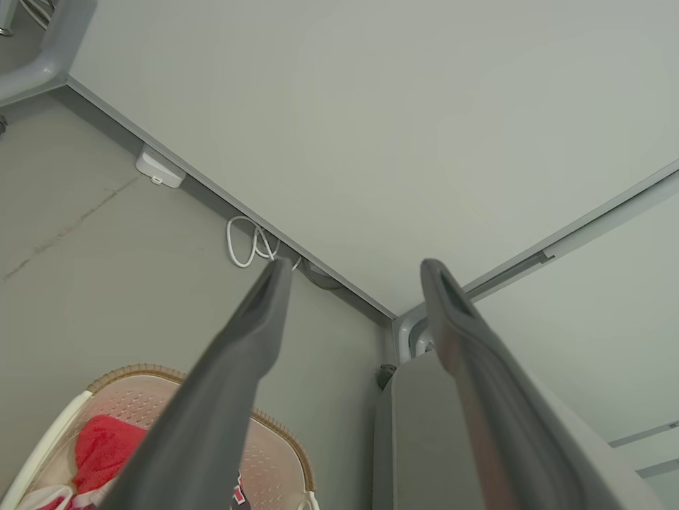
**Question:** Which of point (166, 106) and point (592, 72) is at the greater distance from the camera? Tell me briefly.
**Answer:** Probably point (166, 106).

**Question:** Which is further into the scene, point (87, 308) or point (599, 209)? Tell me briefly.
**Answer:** Farther: point (599, 209)

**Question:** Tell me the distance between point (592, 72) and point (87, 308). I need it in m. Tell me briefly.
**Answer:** Approximately 0.887 meters.

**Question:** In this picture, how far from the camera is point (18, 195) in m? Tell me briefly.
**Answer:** It's 0.541 meters away.

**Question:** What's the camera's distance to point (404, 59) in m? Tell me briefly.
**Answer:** Around 0.559 meters.

